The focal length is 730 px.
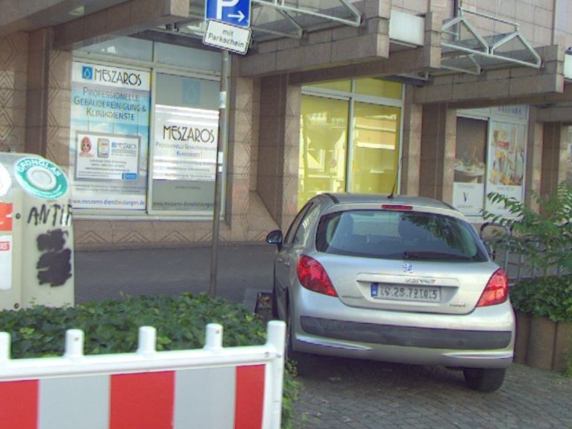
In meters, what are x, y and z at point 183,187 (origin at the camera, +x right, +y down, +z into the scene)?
(-2.02, -0.51, 14.28)

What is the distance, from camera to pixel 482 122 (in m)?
20.8

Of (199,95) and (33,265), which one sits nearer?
(33,265)

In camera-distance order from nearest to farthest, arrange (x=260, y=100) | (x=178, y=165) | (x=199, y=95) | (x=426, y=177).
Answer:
(x=178, y=165)
(x=199, y=95)
(x=260, y=100)
(x=426, y=177)

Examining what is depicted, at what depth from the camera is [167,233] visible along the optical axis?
13391mm

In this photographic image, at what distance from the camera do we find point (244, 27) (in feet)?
22.3

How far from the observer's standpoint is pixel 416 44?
13125 mm

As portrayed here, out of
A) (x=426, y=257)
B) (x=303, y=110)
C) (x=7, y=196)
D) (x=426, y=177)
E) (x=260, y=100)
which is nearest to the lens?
(x=7, y=196)

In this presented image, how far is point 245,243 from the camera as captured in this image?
14.0m

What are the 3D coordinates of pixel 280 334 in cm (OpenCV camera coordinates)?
(-7, 97, 632)

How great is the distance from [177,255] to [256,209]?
381cm

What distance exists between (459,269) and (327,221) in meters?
1.28

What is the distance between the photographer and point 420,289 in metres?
5.77

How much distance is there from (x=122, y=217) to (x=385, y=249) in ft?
25.8

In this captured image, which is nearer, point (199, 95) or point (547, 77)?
point (199, 95)

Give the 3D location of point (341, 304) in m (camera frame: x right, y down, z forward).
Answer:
(0.39, 0.65, 5.73)

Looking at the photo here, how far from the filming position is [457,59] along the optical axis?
17253mm

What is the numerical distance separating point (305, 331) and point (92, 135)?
25.6ft

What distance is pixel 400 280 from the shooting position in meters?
5.83

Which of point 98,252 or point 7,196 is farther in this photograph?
point 98,252

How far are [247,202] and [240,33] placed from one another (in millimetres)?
8555

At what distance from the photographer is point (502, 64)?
1660 cm

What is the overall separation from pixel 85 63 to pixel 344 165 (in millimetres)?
6912
